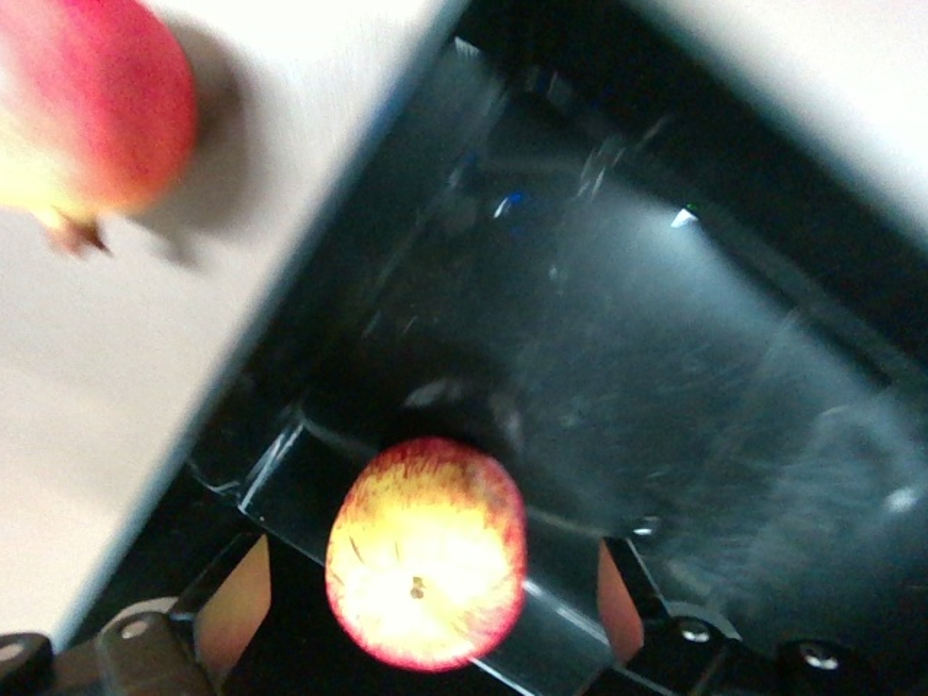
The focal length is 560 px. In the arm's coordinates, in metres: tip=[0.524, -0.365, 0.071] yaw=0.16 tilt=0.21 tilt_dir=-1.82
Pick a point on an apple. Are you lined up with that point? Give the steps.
Apple: pixel (425, 551)
Spot straight below the gripper: (437, 550)
Gap right in the image ≈ -0.004 m
Gap up in the image ≈ 0.000 m
Image right, in the arm's axes = (cos(yaw), sin(yaw)) = (cos(0.16), sin(0.16)) = (0.987, 0.159)
Image up, in the arm's axes = (-sin(yaw), cos(yaw)) = (-0.159, 0.987)
Move = gap right × image right + gap up × image up = -0.004 × (0.987, 0.159) + 0.000 × (-0.159, 0.987) = (-0.004, -0.001) m
Goal = tip + move = (0.524, -0.365) + (-0.004, -0.001) = (0.520, -0.366) m
Distance to move = √((-0.004)² + (-0.001)²) = 0.004 m
Lined up (within 0.02 m)? 0.004 < 0.02, so yes
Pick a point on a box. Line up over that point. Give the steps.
Box: pixel (654, 364)
Spot straight below the gripper: (437, 550)
Gap right in the image ≈ 0.076 m
Gap up in the image ≈ 0.040 m
Image right, in the arm's axes = (cos(yaw), sin(yaw)) = (cos(0.16), sin(0.16)) = (0.987, 0.159)
Image up, in the arm's axes = (-sin(yaw), cos(yaw)) = (-0.159, 0.987)
Move = gap right × image right + gap up × image up = 0.076 × (0.987, 0.159) + 0.040 × (-0.159, 0.987) = (0.069, 0.052) m
Goal = tip + move = (0.524, -0.365) + (0.069, 0.052) = (0.593, -0.313) m
Distance to move = √(0.069² + 0.052²) = 0.086 m
Lined up before the move (within 0.02 m)? 0.086 ≥ 0.02, so no
